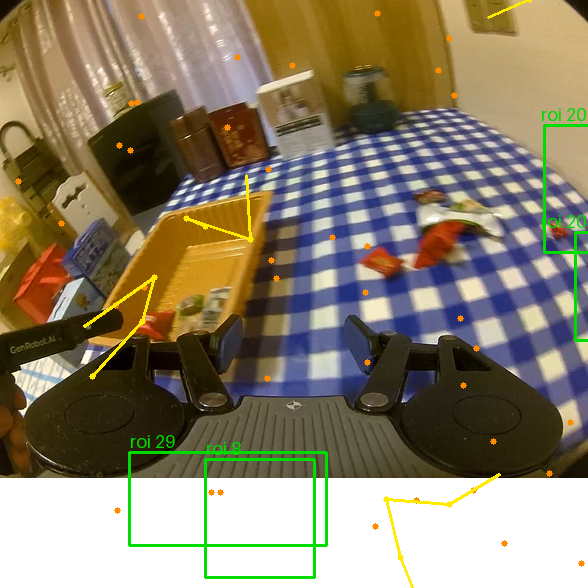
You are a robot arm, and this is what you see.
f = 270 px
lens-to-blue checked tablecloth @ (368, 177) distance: 475 millimeters
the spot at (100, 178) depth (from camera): 1666 millimeters
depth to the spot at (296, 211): 462 millimeters
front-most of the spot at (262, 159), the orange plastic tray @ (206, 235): the orange plastic tray @ (206, 235)
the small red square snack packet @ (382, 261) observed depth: 298 millimeters
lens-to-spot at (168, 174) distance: 888 millimeters
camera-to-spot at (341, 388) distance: 222 millimeters
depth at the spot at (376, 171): 481 millimeters
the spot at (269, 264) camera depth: 382 millimeters
